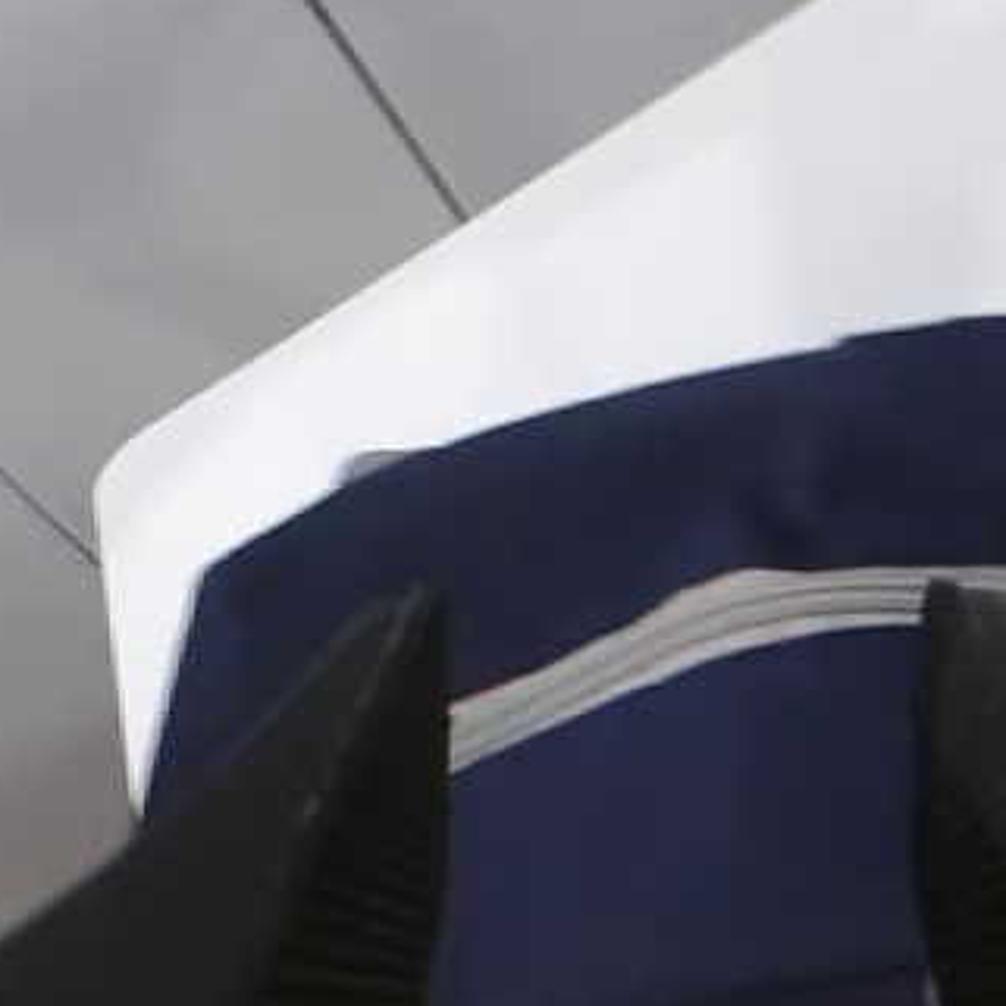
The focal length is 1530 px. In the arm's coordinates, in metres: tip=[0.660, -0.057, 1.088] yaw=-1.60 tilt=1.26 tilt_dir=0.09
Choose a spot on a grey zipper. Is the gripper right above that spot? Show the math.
Grey zipper: pixel (850, 597)
Where the gripper would land: below the image
Offset right in the image ≈ -0.001 m
Offset up in the image ≈ 0.065 m
Image right, in the arm's axes = (cos(yaw), sin(yaw)) = (cos(-1.60), sin(-1.60)) = (-0.029, -1.000)
Image up, in the arm's axes = (-sin(yaw), cos(yaw)) = (1.000, -0.029)
Move = offset right · image right + offset up · image up = -0.001 · (-0.029, -1.000) + 0.065 · (1.000, -0.029) = (0.065, -0.001) m
Target = tip + move = (0.660, -0.057) + (0.065, -0.001) = (0.725, -0.058) m
Distance to move = √(0.065² + (-0.001)²) = 0.065 m
Lined up (within 0.02 m)? 0.065 ≥ 0.02, so no
